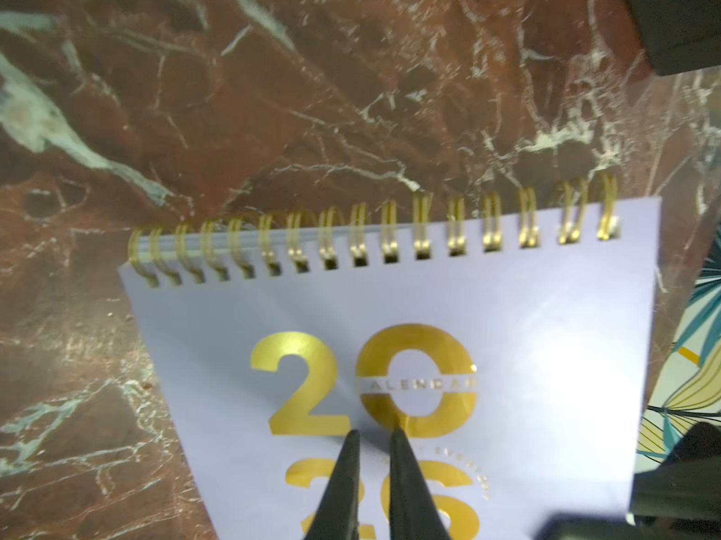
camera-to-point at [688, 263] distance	52 centimeters
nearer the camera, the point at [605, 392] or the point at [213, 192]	The point at [605, 392]
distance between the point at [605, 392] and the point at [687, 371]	80 centimeters
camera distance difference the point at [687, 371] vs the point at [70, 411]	42 centimeters
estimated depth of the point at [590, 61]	29 centimeters
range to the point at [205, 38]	16 centimeters
